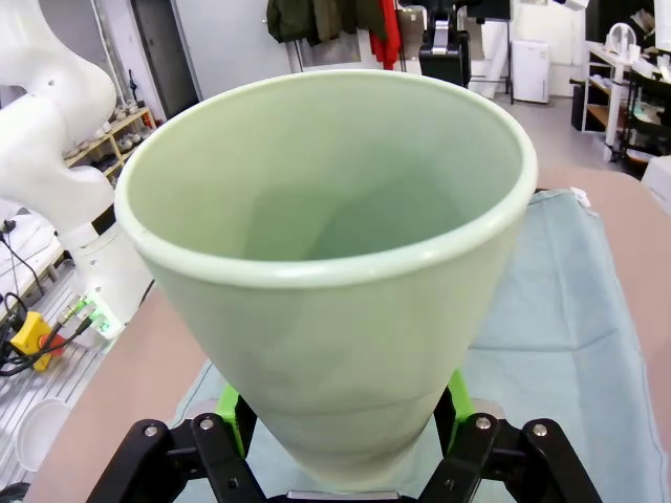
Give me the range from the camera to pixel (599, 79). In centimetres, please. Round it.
Its depth is about 204 cm.
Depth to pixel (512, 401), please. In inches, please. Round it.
Somewhere near 9 in.
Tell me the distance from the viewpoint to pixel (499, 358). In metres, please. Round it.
The depth is 0.25 m.
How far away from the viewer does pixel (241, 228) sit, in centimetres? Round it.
11 cm, roughly.
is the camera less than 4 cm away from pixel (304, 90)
no
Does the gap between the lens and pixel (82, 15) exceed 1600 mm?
yes
